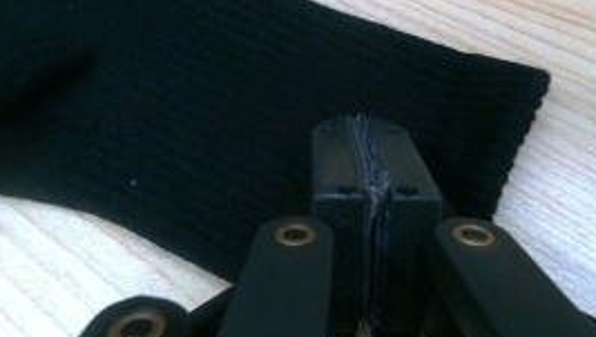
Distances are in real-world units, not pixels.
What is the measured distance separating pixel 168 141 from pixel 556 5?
106mm

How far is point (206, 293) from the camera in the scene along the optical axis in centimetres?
9.4

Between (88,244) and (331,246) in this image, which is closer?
(331,246)

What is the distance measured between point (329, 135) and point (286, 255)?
33mm

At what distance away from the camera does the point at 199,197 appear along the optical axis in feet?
0.318

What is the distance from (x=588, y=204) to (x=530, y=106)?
2.8 cm

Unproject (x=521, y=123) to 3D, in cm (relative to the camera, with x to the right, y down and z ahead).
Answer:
(4.6, -0.9, 9.9)

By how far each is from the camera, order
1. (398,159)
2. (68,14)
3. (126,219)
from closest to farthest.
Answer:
1. (398,159)
2. (126,219)
3. (68,14)

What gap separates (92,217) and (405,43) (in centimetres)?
8.0

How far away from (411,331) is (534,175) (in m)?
0.055

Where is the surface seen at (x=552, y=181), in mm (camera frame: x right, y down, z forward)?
(59, 3, 112)

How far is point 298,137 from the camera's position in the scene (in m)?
0.100

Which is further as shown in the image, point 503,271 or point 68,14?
point 68,14

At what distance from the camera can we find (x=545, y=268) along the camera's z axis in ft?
0.348

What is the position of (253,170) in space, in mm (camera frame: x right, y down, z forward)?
(-9, 0, 98)

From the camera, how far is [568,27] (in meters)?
0.123

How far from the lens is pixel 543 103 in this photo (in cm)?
11.7

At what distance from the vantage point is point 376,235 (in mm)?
77

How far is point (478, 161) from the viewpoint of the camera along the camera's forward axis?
0.305ft

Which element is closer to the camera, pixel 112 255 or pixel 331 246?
pixel 331 246

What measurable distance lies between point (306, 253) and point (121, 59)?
7.5 cm

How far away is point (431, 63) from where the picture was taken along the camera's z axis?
0.340 feet

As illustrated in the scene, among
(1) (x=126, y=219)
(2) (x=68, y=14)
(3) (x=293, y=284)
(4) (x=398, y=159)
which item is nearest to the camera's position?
(3) (x=293, y=284)
